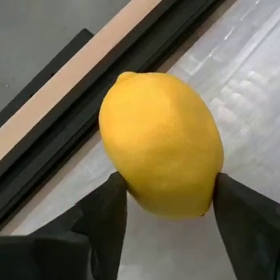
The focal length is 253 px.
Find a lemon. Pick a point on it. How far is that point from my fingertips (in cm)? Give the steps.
Where the fingertips would meet: pixel (170, 186), depth ≈ 11.0 cm
Lemon: pixel (162, 144), depth ≈ 9.2 cm
Forward = object depth − fingertip depth = 9.2 − 11.0 = -1.8 cm
Right of the fingertips ≈ -0.5 cm
Down from the fingertips ≈ -1.8 cm
Total distance = √(forward² + right² + down²) = √((-1.8)² + (-0.5)² + (-1.8)²) = 2.6 cm
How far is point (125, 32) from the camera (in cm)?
14.6
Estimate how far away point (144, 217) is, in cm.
13.4
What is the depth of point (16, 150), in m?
0.138
